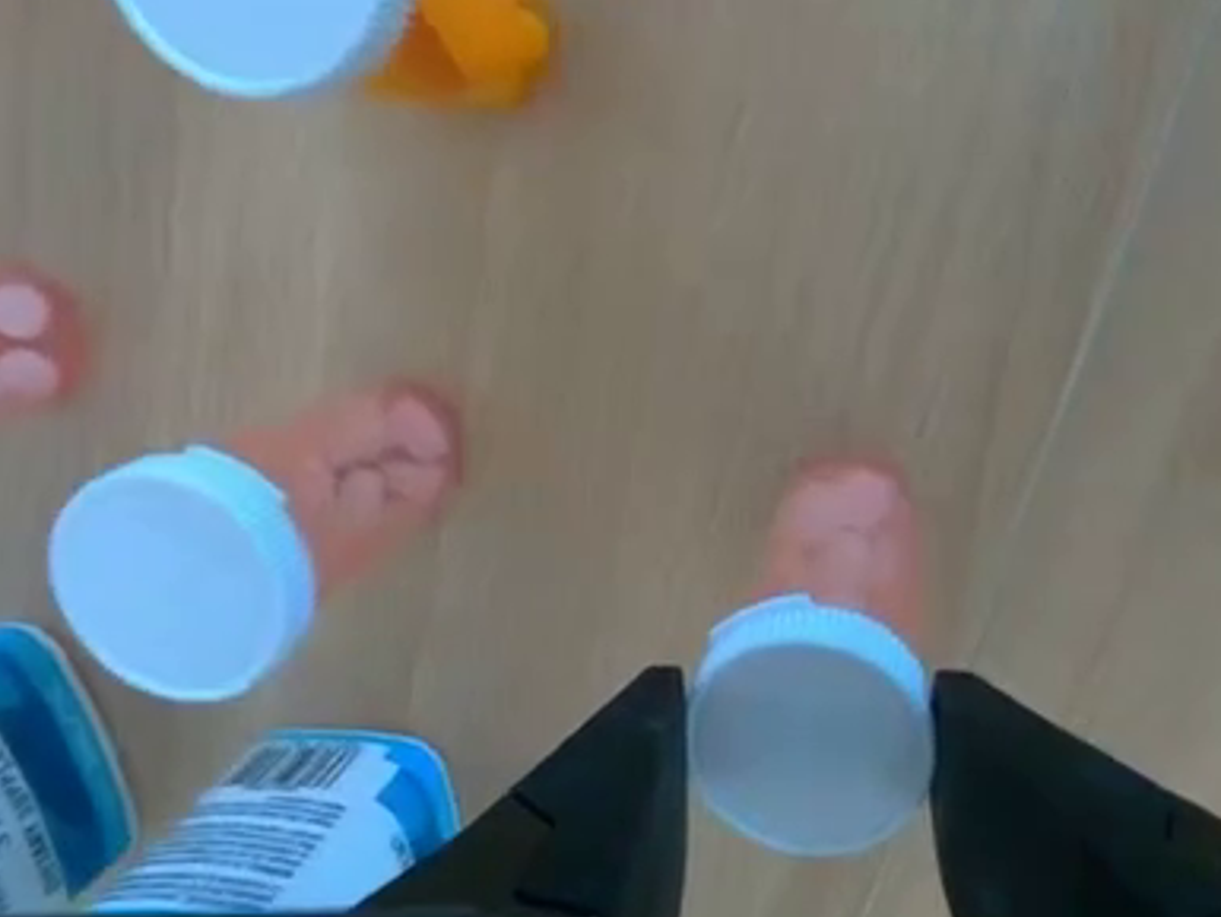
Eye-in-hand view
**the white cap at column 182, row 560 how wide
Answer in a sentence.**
The white cap at column 182, row 560 is roughly 3 cm across.

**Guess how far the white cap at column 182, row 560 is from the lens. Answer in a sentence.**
Relative to the camera, the white cap at column 182, row 560 sits at a depth of 11 cm.

